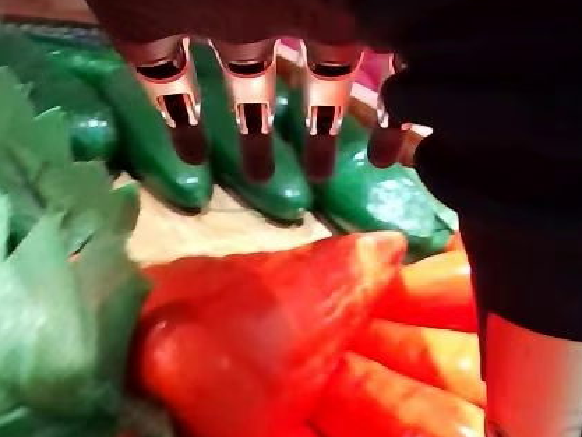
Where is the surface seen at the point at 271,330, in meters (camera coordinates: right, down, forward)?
(-0.004, 0.022, 0.082)

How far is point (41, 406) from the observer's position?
67 millimetres

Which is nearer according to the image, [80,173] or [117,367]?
[117,367]

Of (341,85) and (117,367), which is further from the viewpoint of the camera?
(341,85)

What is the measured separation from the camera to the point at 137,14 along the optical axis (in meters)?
0.09

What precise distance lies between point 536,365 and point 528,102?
44 mm

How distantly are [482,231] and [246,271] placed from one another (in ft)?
0.15

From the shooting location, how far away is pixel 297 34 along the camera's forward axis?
91 millimetres

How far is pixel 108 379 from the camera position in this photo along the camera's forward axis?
0.221 feet

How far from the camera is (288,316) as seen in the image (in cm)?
8.6

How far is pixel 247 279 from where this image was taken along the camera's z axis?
84 mm

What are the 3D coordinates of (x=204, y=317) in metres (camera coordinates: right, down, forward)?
(-0.015, 0.018, 0.074)

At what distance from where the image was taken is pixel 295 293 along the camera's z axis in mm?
89

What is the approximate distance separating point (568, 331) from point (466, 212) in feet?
0.08

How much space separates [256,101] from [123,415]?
125 millimetres

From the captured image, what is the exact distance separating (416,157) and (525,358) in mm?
40

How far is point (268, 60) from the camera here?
14.4 cm

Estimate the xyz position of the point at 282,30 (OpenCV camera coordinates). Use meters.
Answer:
(-0.002, -0.037, 0.090)

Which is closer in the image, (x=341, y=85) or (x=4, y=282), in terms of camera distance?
(x=4, y=282)

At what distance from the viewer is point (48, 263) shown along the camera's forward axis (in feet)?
0.23
